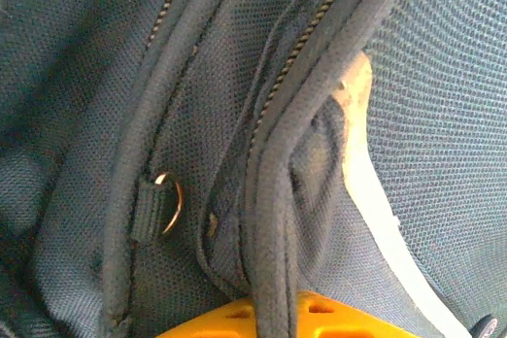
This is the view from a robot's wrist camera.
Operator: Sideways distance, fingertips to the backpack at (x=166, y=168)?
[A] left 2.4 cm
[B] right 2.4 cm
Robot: A
